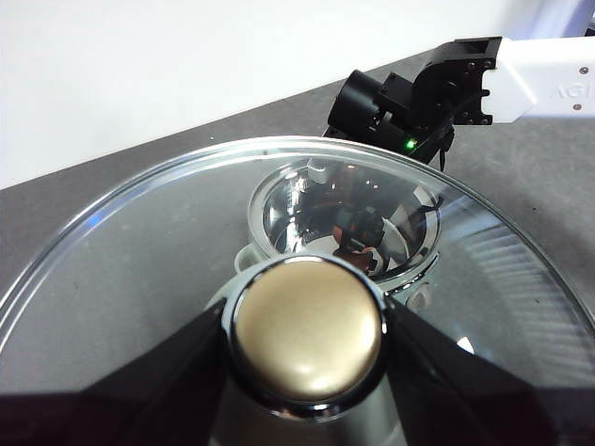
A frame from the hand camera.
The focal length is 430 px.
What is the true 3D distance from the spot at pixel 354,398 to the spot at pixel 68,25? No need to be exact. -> My estimate is 75 cm.
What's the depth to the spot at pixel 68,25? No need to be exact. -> About 66 cm from the camera.
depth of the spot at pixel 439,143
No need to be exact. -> Maybe 41 cm.
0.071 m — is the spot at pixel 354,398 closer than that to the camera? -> Nope
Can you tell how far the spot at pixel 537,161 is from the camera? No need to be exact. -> The depth is 78 cm.
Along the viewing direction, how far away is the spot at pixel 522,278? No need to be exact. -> Roughly 20 cm from the viewpoint.
